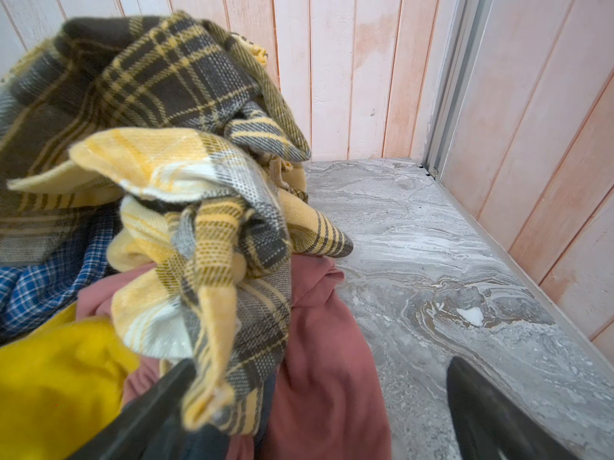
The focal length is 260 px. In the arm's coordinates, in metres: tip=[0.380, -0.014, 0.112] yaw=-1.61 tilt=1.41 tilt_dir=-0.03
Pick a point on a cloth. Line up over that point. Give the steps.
Cloth: at (329, 420)
Spot straight below the gripper: (322, 453)
Gap right in the picture ≈ 0.004 m
Gap up in the picture ≈ 0.015 m
Picture right, in the arm's axes = (cos(yaw), sin(yaw)) = (cos(-1.61), sin(-1.61)) = (-0.039, -0.999)
Picture up, in the arm's axes = (-sin(yaw), cos(yaw)) = (0.999, -0.039)
Move = gap right * picture right + gap up * picture up = 0.004 * (-0.039, -0.999) + 0.015 * (0.999, -0.039) = (0.015, -0.005) m
Target = tip + move = (0.380, -0.014) + (0.015, -0.005) = (0.395, -0.019) m
Distance to move = sqrt(0.015^2 + (-0.005)^2) = 0.016 m
Lined up before moving (within 0.02 m)? 0.016 < 0.02, so yes
